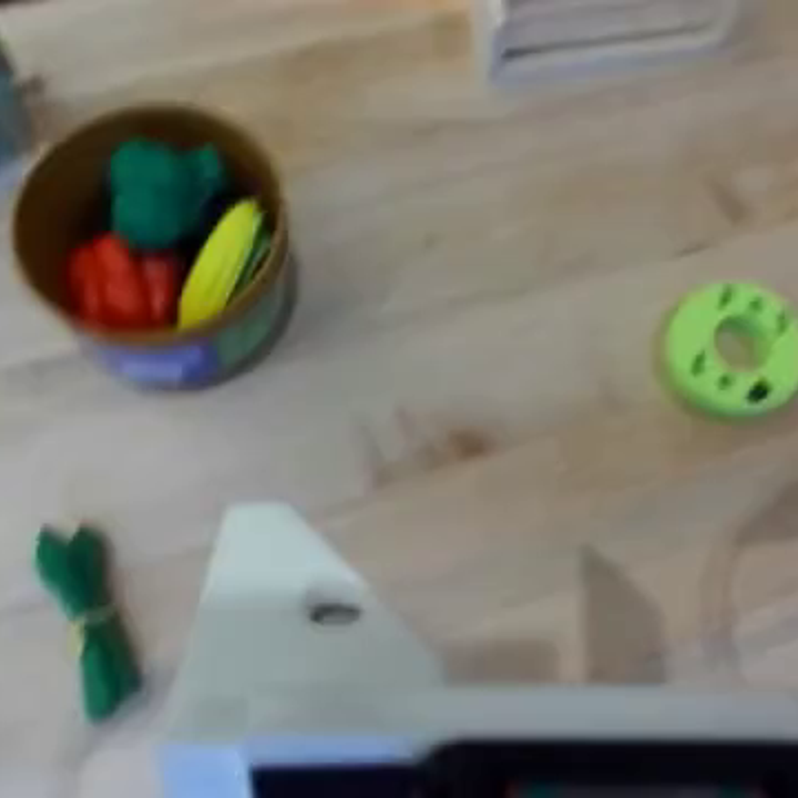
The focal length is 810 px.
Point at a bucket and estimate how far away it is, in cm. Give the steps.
Position in the image: (193, 357)
Endpoints: (132, 109), (173, 388)
Span in the image = √((173 - 132)² + (388 - 109)²) = 282 px
Physical span ≈ 15.4 cm
Depth = focal length · physical span / span in the image = 810 · 15.4 / 282 = 44.2 cm
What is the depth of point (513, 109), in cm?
57.3
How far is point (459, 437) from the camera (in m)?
0.495
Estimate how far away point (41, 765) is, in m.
0.422
